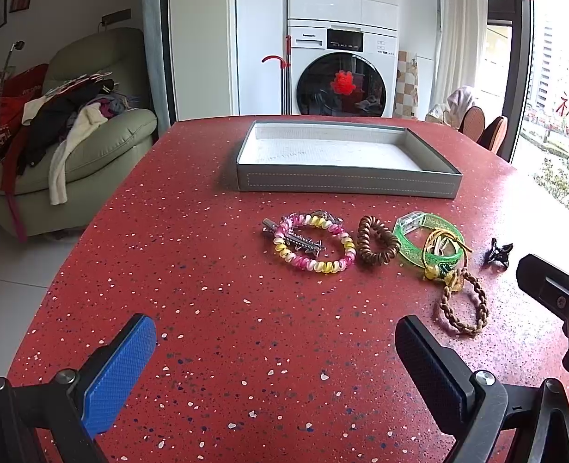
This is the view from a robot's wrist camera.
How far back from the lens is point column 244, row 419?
Estimated at 0.130m.

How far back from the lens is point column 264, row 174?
Estimated at 0.317m.

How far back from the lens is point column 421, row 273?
Estimated at 0.226m.

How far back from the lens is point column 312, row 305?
Estimated at 0.200m.

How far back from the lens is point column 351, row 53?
Estimated at 1.236m.

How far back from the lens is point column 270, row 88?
Estimated at 1.387m.

